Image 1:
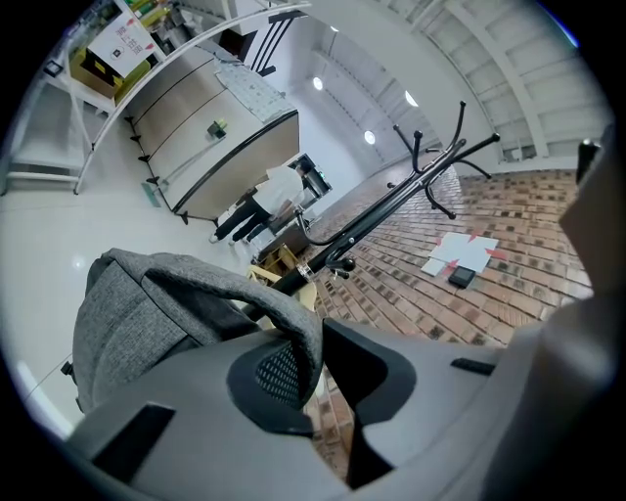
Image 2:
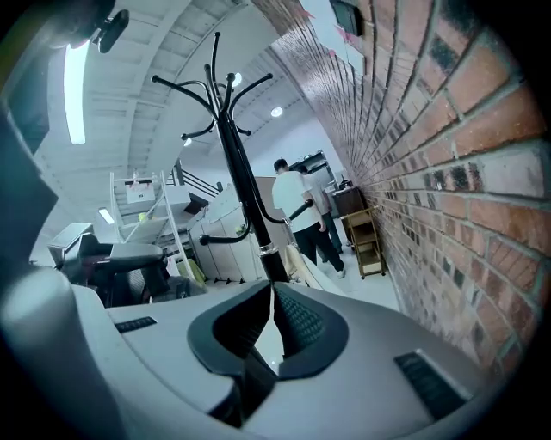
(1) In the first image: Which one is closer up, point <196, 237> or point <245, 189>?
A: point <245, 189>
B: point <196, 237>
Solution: B
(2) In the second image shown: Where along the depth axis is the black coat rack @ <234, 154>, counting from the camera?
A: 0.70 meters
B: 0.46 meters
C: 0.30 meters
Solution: C
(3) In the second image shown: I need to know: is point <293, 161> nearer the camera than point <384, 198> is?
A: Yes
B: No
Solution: B
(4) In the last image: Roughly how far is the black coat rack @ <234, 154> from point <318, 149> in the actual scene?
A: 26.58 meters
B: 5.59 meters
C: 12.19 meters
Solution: B
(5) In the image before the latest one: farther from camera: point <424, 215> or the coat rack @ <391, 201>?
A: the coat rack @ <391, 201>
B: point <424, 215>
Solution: B
